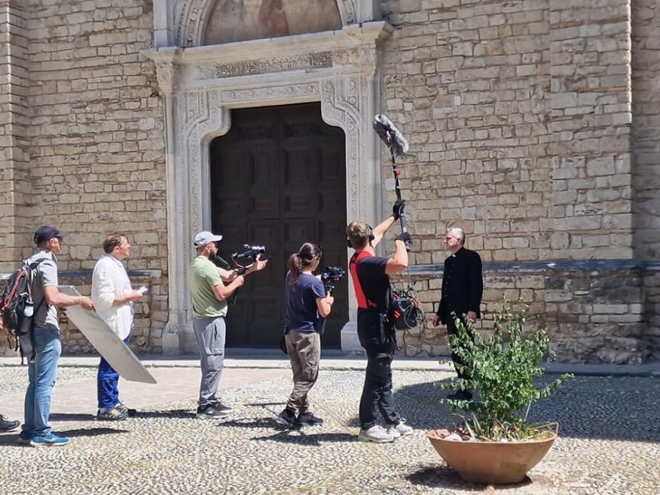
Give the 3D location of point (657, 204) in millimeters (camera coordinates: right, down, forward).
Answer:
(3744, -486, 10558)

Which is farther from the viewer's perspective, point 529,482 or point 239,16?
point 239,16

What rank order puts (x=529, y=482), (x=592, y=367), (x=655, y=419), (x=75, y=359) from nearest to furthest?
1. (x=529, y=482)
2. (x=655, y=419)
3. (x=592, y=367)
4. (x=75, y=359)

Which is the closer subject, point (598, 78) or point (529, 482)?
point (529, 482)

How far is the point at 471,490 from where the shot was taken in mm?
5075

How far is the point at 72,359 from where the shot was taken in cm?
1194

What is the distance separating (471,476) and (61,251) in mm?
9273

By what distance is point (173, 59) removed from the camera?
1233cm

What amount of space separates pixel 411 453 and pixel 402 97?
6.34 m

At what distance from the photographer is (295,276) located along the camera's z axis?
7071 mm

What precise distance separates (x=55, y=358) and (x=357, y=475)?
8.17 ft

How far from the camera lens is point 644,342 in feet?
34.1

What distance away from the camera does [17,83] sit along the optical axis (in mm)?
13020

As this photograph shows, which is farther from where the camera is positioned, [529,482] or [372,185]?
[372,185]

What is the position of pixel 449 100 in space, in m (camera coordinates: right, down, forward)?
(1.46, -1.80, 11.25)

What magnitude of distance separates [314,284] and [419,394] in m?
2.04

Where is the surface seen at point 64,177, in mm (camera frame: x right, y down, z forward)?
(-3794, -1005, 13045)

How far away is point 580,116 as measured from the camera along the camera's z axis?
10529mm

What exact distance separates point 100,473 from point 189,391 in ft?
10.7

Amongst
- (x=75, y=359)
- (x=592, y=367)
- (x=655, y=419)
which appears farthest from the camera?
(x=75, y=359)

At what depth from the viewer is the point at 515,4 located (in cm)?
1095

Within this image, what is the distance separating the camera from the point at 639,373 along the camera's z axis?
377 inches

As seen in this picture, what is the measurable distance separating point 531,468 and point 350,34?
7462mm
